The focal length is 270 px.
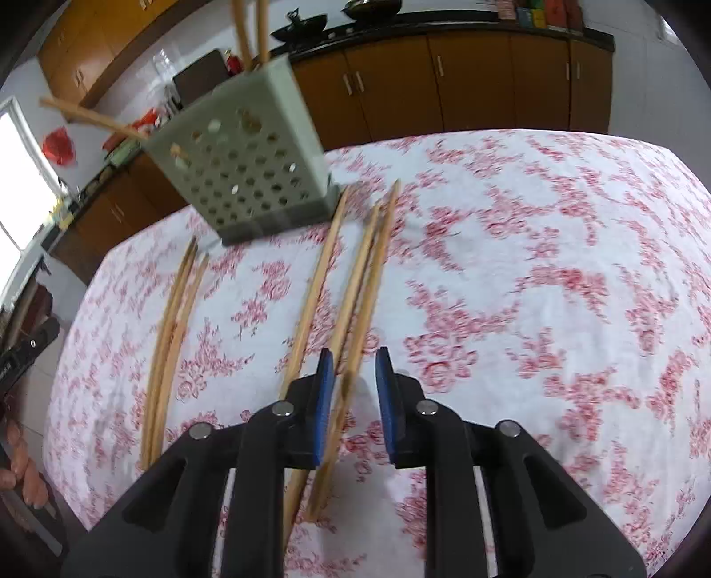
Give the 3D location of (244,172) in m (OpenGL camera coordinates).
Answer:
(-0.087, 0.093, -0.190)

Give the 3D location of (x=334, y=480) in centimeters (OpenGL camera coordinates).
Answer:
(-1.0, -9.6, -11.4)

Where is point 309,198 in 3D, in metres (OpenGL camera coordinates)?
(-0.038, 0.076, -0.216)

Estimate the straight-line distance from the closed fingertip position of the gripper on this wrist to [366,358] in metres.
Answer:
0.022

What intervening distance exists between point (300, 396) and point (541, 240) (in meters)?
0.185

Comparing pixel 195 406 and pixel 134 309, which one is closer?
pixel 195 406

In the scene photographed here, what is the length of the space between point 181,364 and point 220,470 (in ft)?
0.522

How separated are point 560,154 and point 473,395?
0.938 ft

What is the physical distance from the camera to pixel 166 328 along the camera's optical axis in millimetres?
213

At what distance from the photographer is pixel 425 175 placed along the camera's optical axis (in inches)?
9.34

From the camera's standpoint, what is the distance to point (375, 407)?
5.21 inches

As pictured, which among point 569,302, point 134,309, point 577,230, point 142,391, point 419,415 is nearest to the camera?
point 419,415

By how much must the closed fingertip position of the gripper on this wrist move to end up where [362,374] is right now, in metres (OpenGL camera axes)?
(0.003, -0.009, -0.016)

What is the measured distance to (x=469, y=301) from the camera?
0.500 feet

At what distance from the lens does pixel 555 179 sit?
0.631 feet

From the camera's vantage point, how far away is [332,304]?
17.9cm

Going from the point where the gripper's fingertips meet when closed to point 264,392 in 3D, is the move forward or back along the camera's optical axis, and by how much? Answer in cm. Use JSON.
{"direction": "forward", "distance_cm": 2.4}

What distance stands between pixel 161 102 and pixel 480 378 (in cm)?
229.1

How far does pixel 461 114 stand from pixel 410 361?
54.60 inches

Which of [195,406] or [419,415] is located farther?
[195,406]

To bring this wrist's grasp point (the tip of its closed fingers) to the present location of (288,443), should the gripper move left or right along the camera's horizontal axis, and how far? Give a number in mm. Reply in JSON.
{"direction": "left", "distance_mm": 21}

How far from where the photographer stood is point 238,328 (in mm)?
189

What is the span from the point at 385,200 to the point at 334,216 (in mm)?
47

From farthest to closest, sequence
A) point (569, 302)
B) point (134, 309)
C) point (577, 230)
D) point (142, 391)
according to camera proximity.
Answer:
point (134, 309)
point (142, 391)
point (577, 230)
point (569, 302)

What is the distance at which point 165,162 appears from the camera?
168 mm

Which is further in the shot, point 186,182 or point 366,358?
point 186,182

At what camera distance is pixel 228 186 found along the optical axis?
201 millimetres
